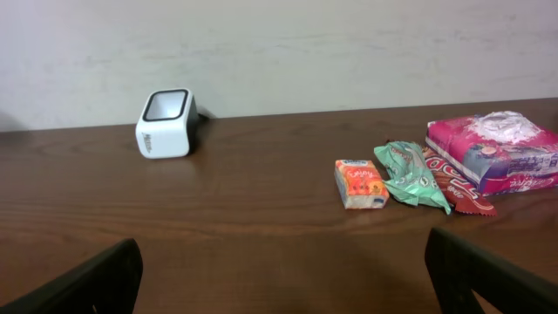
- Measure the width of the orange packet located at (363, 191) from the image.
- 0.055 m
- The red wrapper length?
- 0.103 m
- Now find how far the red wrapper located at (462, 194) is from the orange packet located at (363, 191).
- 0.113 m
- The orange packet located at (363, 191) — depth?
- 0.338 m
